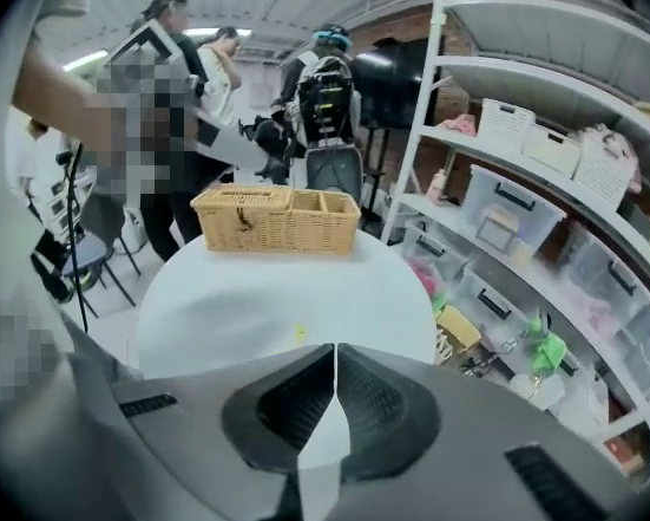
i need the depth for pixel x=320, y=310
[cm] about 25.8 centimetres
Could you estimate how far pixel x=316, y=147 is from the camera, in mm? about 822 millimetres
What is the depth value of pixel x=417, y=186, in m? about 1.094 metres
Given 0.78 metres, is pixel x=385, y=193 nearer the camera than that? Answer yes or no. no
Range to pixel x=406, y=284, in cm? about 31.9 centimetres
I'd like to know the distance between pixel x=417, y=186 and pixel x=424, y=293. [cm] about 108.0 centimetres
